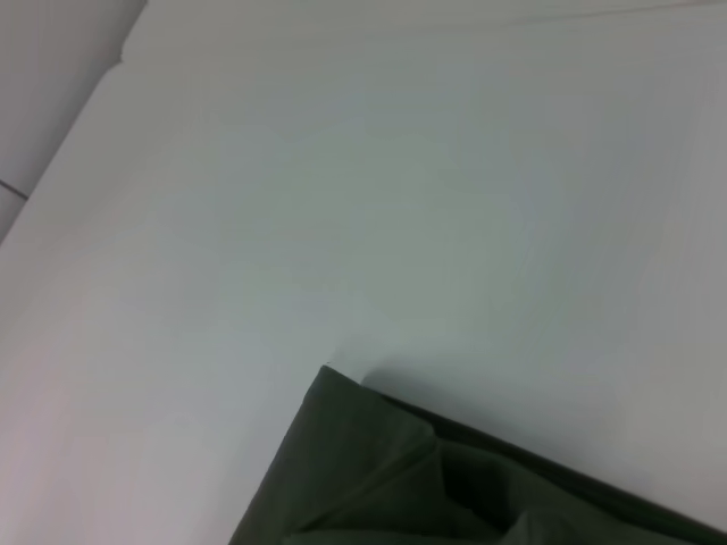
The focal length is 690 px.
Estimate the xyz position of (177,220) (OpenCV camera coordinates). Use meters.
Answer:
(-0.139, -0.039, 0.497)

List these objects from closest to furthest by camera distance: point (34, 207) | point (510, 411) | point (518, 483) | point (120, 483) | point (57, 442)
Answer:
point (518, 483)
point (510, 411)
point (120, 483)
point (57, 442)
point (34, 207)

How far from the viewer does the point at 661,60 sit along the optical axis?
0.32 m

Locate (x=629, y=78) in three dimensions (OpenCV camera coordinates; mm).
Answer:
(122, -92, 327)

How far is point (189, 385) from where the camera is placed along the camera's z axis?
40.7cm

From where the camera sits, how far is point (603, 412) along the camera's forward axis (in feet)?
0.86

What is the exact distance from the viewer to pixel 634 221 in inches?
11.44

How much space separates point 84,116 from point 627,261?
565 millimetres

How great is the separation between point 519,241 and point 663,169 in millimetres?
67

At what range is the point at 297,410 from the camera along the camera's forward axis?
34.8cm

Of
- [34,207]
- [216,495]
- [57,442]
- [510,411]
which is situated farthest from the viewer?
[34,207]

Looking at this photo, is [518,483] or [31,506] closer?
[518,483]

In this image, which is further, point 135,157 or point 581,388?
point 135,157

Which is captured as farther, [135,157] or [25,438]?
[135,157]

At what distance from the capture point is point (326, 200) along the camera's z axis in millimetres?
412

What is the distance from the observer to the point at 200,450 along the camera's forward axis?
1.236 ft

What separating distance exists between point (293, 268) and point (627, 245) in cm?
19.0

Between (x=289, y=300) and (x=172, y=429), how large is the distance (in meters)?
0.10

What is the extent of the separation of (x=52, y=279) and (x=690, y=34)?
0.48 meters

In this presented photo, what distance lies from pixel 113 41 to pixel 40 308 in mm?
314

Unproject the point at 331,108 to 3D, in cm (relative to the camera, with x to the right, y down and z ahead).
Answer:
(-2.6, -10.9, 45.1)

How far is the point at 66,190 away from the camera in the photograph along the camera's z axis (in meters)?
0.62

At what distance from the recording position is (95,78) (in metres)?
0.71
